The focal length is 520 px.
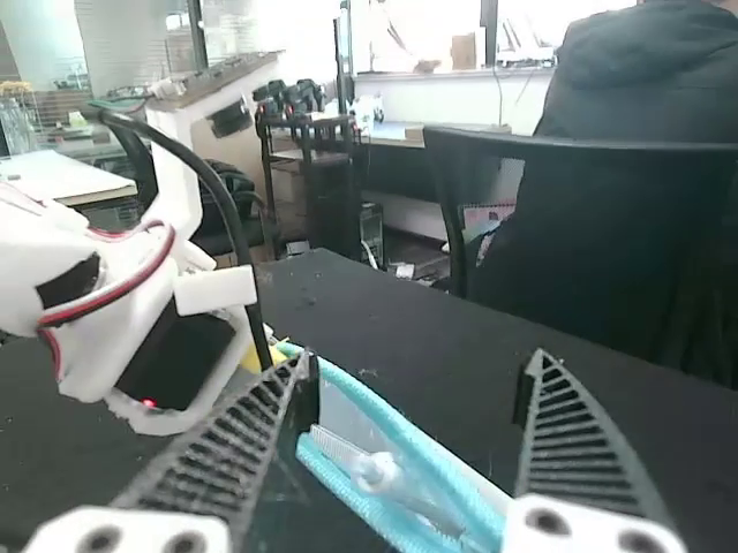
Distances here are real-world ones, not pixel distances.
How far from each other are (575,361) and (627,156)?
261 mm

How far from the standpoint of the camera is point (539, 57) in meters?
2.314

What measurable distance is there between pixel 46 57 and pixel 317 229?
143.4 cm

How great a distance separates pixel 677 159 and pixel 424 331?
1.063ft

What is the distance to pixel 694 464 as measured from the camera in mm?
347

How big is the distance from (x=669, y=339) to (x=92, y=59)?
250.8cm

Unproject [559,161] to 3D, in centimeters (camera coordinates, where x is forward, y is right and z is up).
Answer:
(63.7, 24.0, 13.5)

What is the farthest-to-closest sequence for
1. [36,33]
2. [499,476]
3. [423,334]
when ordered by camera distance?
[36,33] → [423,334] → [499,476]

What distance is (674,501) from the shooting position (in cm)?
32.3

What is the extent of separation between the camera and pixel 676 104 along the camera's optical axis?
60.3 cm

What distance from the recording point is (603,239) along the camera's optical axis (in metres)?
0.636

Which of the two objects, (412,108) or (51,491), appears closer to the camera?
(51,491)

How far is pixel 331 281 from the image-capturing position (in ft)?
2.188

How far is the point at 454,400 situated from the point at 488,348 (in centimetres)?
8.5

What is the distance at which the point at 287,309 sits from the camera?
607 mm

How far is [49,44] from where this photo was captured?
87.42 inches

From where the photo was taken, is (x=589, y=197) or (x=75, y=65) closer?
(x=589, y=197)

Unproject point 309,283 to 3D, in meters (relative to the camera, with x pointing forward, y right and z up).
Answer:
(0.666, -0.067, -0.015)

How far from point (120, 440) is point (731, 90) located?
0.704 m

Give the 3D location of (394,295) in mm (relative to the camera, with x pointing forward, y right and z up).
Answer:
(612, 38, -27)

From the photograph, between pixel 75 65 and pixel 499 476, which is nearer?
pixel 499 476

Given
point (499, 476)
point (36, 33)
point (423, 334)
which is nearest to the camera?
point (499, 476)

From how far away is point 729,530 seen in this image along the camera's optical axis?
300 mm
